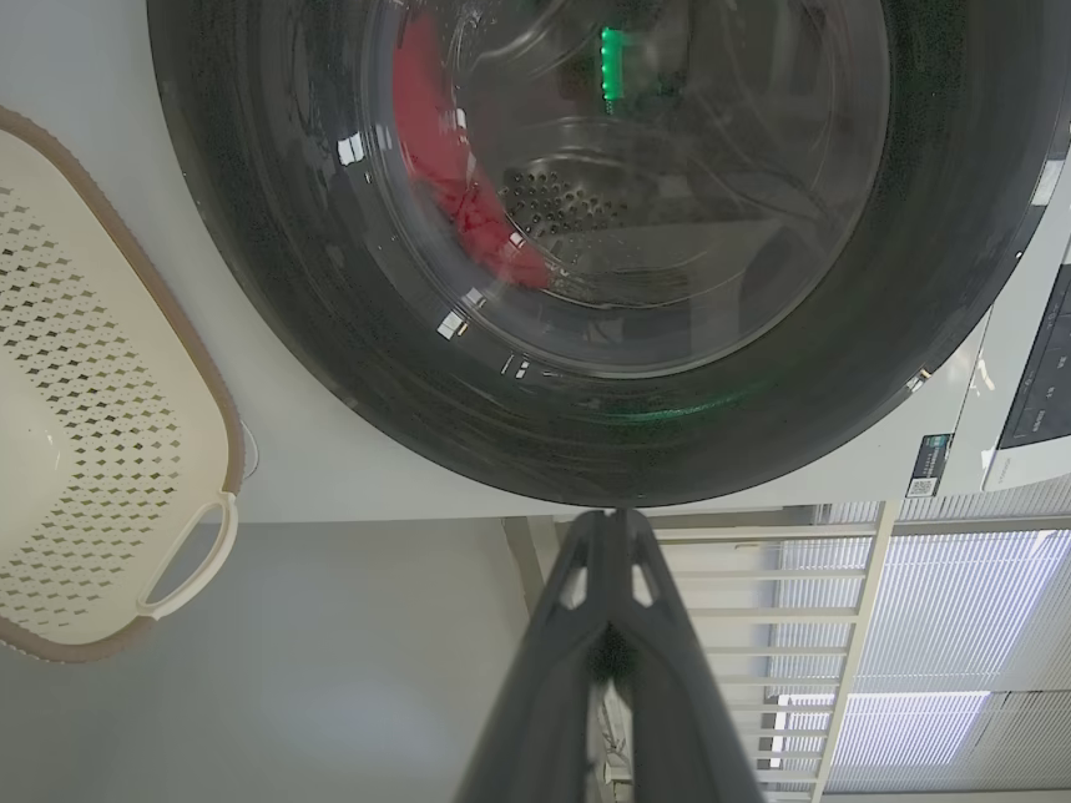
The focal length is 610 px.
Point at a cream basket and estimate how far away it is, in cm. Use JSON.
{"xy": [28, 429], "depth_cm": 43.8}
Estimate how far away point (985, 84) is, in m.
0.29
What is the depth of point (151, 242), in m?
0.40
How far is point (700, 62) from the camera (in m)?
0.37
